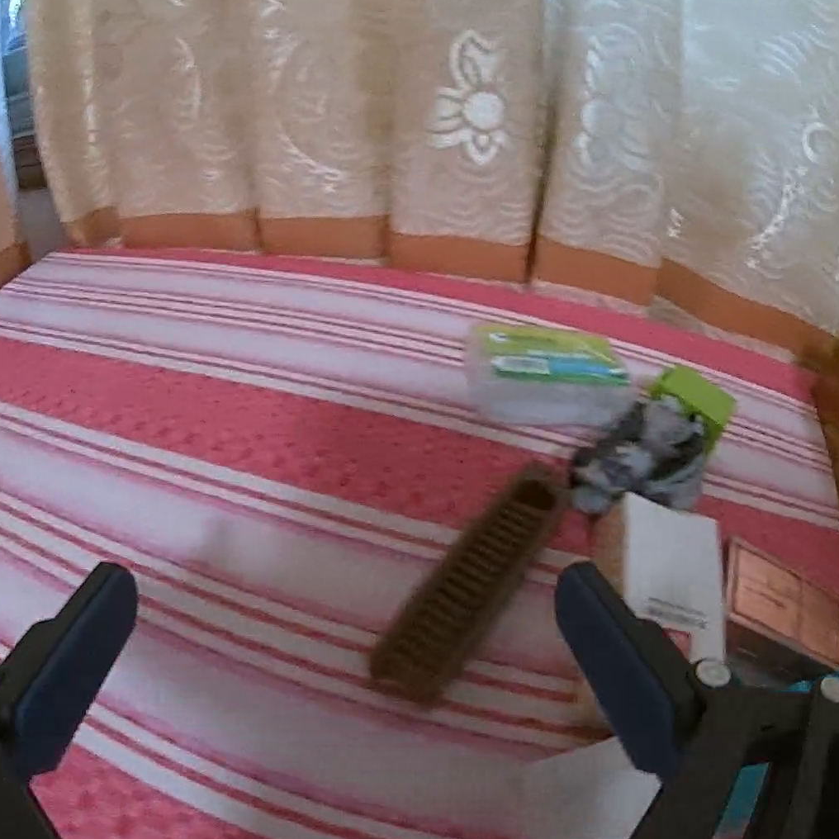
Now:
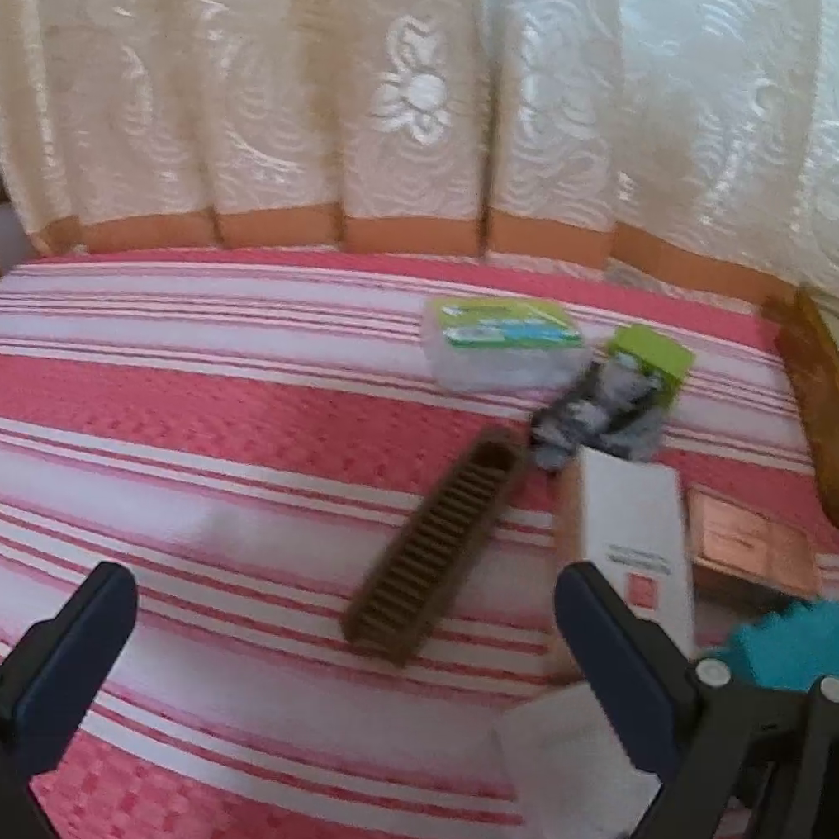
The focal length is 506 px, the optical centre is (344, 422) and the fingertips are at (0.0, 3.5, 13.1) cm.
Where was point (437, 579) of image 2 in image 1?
[469, 619]
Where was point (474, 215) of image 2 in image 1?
[523, 240]
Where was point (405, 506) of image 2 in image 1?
[439, 540]
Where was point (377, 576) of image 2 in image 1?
[408, 613]
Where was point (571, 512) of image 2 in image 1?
[612, 559]
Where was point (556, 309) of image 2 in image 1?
[602, 344]
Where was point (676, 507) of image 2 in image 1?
[715, 561]
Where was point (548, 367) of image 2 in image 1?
[592, 404]
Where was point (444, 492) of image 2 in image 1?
[482, 528]
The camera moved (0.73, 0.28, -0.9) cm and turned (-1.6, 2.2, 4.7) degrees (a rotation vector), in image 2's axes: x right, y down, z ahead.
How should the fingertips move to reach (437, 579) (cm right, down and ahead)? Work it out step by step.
Match in image 1: (469, 619)
Lens distortion: too large to triangulate
Depth by eye ≈ 15.0 cm
Right of the camera ≈ 2.9 cm
Down from the camera ≈ 4.9 cm
From the fingertips = (right, down, depth) − fingertips = (2.9, 4.9, 15.0) − (0.0, 3.5, 13.1) = (2.9, 1.4, 1.9) cm
Would the fingertips close on that exact spot? no
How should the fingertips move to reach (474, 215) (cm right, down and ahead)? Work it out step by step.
Match in image 1: (523, 240)
Lens distortion: too large to triangulate
Depth by eye ≈ 30.6 cm
Right of the camera ≈ 8.6 cm
Down from the camera ≈ -13.7 cm
From the fingertips = (right, down, depth) − fingertips = (8.6, -13.7, 30.6) − (0.0, 3.5, 13.1) = (8.6, -17.2, 17.5) cm
Would the fingertips close on that exact spot? no
